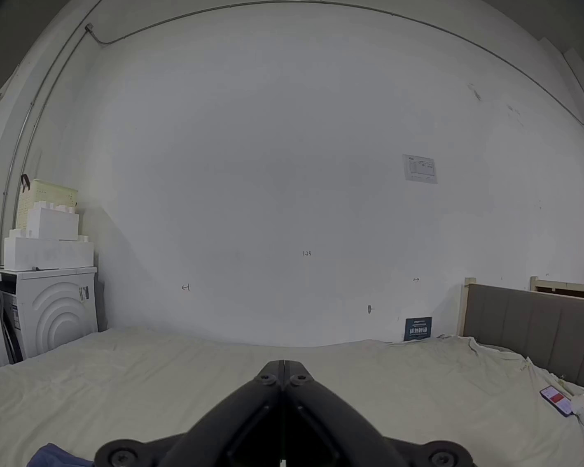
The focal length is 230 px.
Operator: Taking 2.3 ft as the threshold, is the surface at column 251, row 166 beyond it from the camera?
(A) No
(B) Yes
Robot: B
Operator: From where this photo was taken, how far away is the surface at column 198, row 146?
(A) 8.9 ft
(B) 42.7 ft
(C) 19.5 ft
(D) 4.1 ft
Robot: D
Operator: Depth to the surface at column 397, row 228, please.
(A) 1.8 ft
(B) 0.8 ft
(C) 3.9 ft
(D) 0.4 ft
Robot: C
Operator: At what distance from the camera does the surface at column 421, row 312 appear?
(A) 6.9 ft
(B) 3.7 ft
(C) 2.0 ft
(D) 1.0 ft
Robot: B
